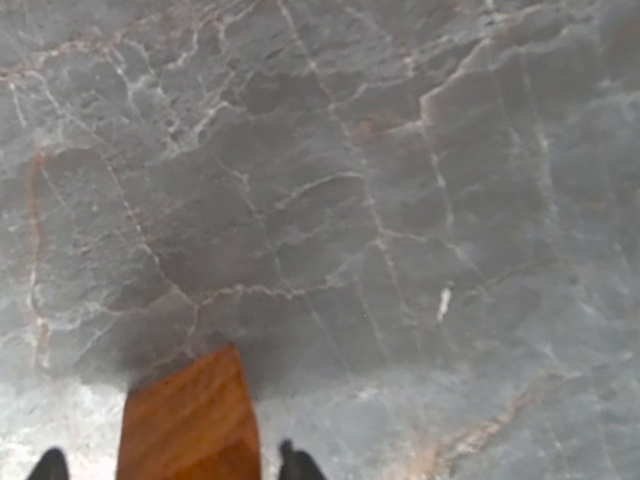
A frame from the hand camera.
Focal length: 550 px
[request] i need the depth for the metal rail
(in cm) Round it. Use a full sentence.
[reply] No metal rail in view, so I can't say.
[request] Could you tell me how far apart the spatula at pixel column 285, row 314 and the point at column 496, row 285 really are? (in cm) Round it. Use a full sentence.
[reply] I don't see the spatula anywhere in the frame.
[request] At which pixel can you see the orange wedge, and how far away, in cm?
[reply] column 192, row 460, 9 cm
